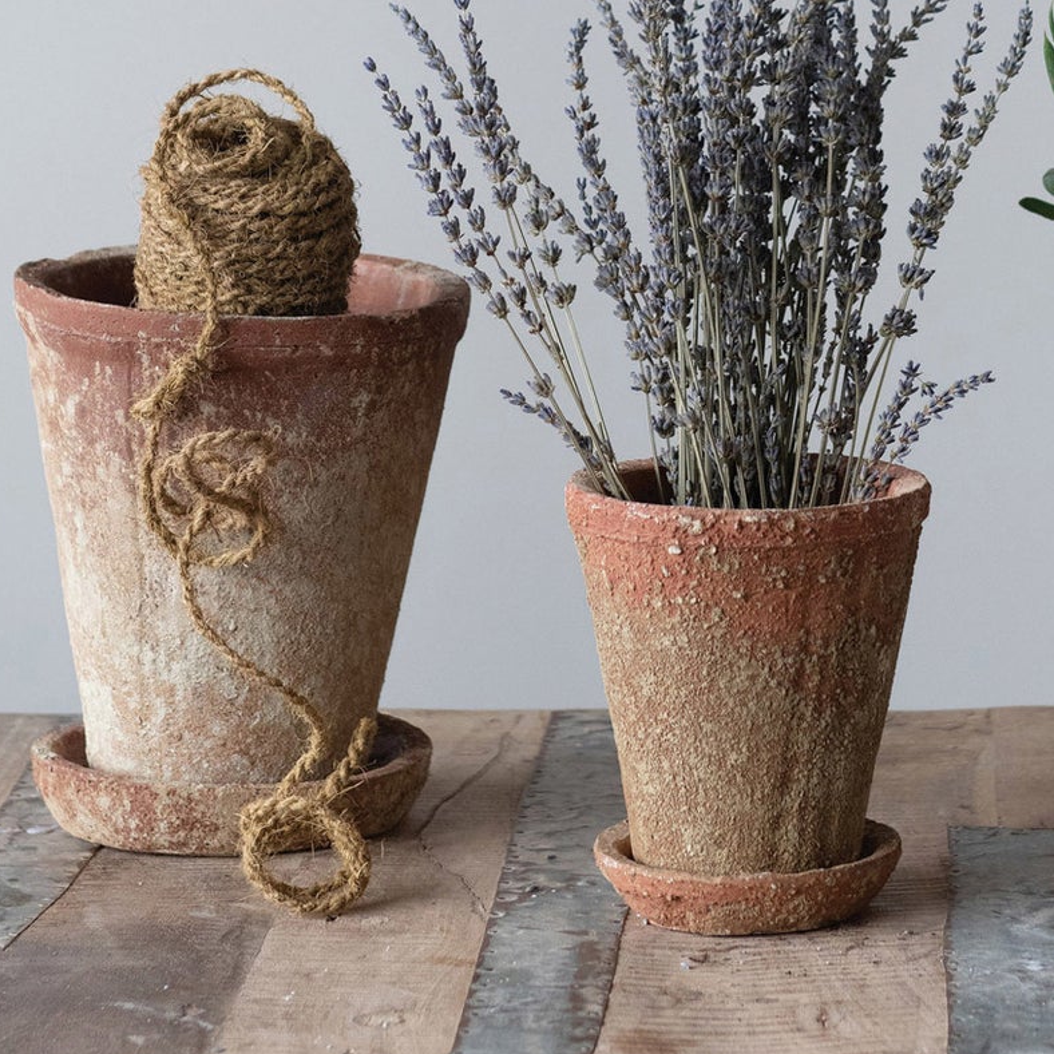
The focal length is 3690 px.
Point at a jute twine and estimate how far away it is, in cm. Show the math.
Position in the image: (207, 483)
Edges: (220, 72), (289, 907)
Span in pixels = √((289 − 220)² + (907 − 72)²) = 838 px
Real span ≈ 27.3 cm
Distance from the camera = focal length × real span / span in pixels = 3690 × 27.3 / 838 = 120.2 cm
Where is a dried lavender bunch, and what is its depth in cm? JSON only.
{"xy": [720, 205], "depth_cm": 117.2}
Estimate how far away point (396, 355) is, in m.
1.21
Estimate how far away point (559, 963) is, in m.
1.14
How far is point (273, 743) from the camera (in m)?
1.23
